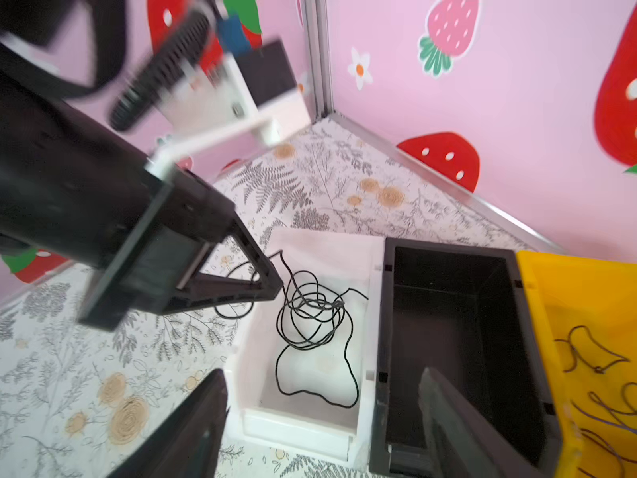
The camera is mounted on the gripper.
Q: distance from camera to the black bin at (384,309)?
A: about 23.3 cm
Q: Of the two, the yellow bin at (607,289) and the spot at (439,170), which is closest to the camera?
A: the yellow bin at (607,289)
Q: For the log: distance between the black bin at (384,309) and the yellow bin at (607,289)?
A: about 21.1 cm
